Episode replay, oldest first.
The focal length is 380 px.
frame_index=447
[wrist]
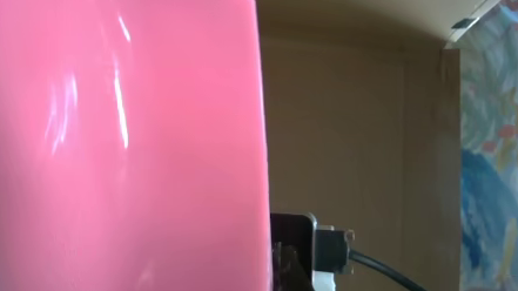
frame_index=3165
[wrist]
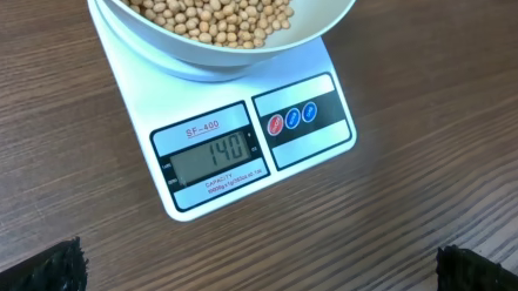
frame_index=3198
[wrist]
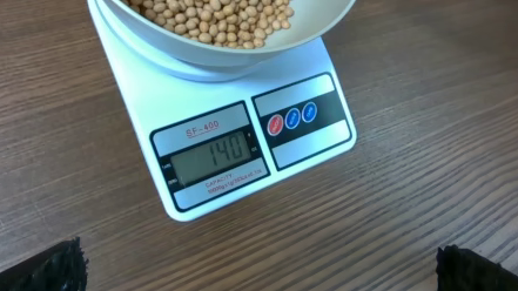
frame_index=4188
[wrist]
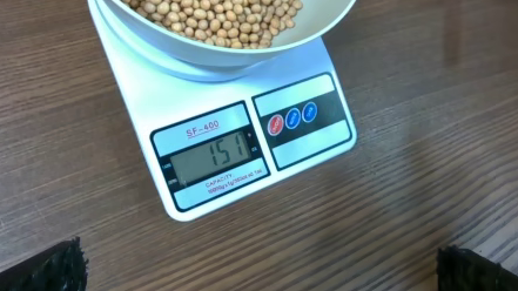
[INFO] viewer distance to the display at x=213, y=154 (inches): 10.1
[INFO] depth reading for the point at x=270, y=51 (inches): 7.2
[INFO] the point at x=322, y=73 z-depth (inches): 11.2
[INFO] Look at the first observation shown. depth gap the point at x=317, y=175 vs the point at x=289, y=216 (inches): 27.6
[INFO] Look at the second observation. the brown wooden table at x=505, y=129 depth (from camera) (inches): 14.2
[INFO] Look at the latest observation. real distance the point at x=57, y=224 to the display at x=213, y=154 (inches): 4.1
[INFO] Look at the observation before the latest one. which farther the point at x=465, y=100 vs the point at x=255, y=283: point at x=465, y=100
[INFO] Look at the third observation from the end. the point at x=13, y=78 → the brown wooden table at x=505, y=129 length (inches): 16.3
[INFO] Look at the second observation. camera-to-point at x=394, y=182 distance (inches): 12.4
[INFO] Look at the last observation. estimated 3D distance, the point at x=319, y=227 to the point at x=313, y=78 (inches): 4.4
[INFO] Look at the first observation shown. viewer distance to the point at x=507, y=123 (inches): 71.9
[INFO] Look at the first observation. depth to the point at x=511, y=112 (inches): 71.9
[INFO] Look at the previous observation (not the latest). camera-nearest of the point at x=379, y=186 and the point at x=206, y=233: point at x=206, y=233
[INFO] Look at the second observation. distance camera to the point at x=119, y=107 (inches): 10.3
